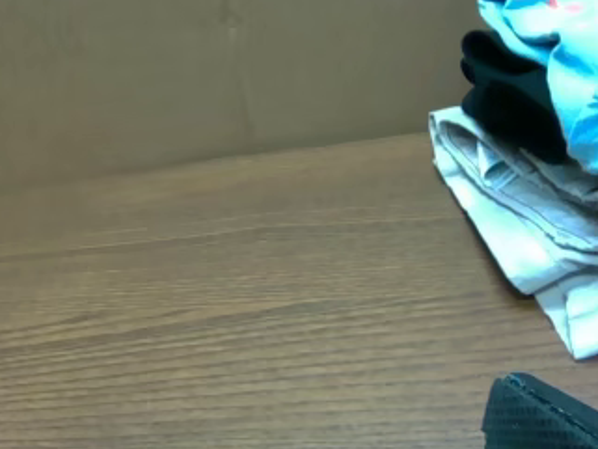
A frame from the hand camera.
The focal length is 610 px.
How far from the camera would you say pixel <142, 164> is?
about 65.6 centimetres
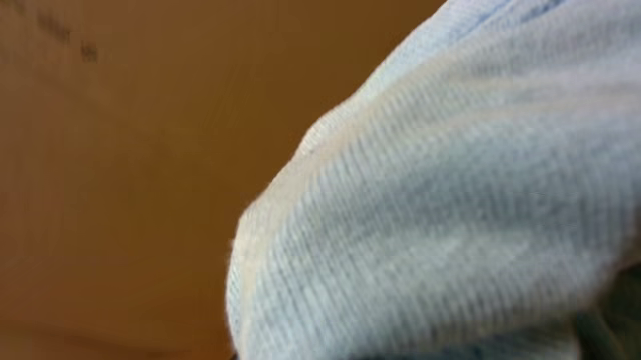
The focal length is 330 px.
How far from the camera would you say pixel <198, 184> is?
about 35.4 centimetres
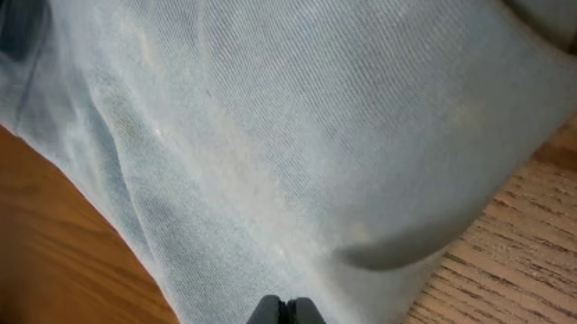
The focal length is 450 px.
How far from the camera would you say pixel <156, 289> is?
about 22.9 centimetres
